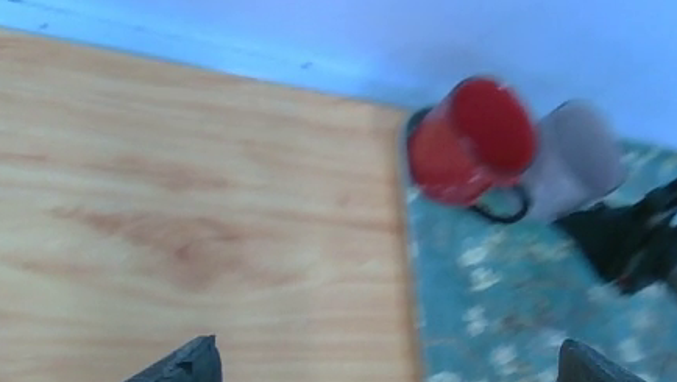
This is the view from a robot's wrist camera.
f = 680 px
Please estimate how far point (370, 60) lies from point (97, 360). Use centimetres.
34.0

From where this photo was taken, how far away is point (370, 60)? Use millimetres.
617

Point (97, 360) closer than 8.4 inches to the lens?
no

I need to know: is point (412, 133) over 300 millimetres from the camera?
yes

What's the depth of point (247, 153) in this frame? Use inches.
21.6

